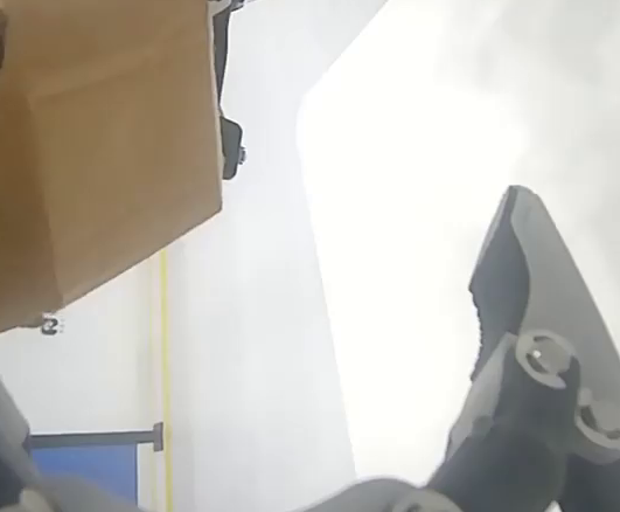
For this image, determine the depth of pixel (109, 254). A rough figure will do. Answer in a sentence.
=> That's 6 in.
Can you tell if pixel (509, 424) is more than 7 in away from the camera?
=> No.
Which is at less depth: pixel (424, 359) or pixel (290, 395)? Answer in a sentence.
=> It looks like pixel (424, 359) is nearer.
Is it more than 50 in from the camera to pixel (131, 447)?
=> Yes.
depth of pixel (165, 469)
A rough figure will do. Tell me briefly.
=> 121 in.
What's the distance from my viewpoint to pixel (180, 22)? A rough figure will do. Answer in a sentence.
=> I'd say 6 in.
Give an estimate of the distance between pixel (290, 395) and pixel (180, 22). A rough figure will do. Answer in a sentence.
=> They're about 80 in apart.
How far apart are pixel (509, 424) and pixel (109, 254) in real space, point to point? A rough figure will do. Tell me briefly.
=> About 5 in apart.
